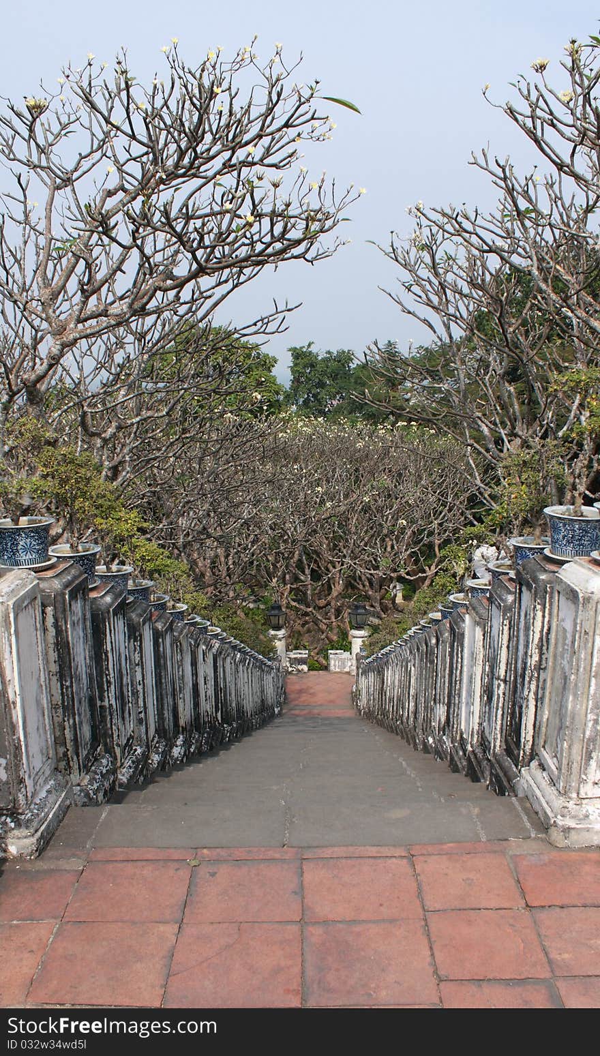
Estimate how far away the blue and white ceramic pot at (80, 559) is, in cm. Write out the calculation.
Edges: (49, 551), (100, 551)
True span ≈ 32.0 cm
Span in pixels = 100 − 49 = 51 px
Focal length ≈ 730 px
Depth = focal length × true span / span in pixels = 730 × 32.0 / 51 = 458.0 cm
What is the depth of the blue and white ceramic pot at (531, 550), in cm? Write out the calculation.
Edges: (508, 543), (549, 543)
True span ≈ 26.6 cm
Span in pixels = 549 − 508 = 41 px
Depth = focal length × true span / span in pixels = 730 × 26.6 / 41 = 473.6 cm
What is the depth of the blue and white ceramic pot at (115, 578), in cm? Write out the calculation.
Edges: (95, 574), (132, 574)
True span ≈ 25.7 cm
Span in pixels = 132 − 95 = 37 px
Depth = focal length × true span / span in pixels = 730 × 25.7 / 37 = 507.1 cm
